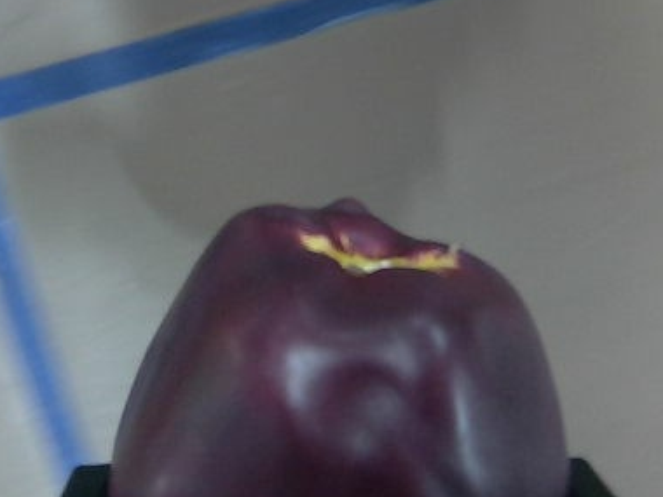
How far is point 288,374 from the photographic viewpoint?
0.145 metres

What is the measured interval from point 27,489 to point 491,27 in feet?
0.641

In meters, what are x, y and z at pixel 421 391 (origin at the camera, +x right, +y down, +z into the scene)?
(0.016, 0.026, 0.149)

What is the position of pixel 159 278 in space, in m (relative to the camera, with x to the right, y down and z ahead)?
(-0.050, 0.009, 0.232)

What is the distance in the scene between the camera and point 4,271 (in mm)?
218

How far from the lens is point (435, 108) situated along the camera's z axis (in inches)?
9.36

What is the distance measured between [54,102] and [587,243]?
17.2cm

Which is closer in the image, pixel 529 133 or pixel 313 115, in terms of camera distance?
pixel 313 115

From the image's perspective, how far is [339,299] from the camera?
0.152 m

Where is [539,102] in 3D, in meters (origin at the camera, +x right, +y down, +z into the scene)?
(0.063, -0.044, 0.247)

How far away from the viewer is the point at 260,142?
22.6 cm

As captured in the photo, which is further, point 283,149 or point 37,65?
point 283,149

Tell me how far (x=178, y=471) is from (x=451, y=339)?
55mm

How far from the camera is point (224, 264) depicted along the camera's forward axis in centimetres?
15.8

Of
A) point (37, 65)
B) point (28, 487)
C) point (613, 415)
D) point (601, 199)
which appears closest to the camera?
point (37, 65)

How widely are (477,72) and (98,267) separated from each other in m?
0.123

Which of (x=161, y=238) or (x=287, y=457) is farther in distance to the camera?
(x=161, y=238)

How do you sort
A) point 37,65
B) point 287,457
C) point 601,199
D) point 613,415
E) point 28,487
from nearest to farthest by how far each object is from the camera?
point 287,457 → point 37,65 → point 28,487 → point 601,199 → point 613,415

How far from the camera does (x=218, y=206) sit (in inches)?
9.04

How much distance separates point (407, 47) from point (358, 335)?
10.9 cm

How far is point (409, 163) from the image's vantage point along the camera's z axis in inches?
9.51

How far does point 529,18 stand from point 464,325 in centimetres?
11.6

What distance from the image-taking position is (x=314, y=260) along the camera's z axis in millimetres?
156
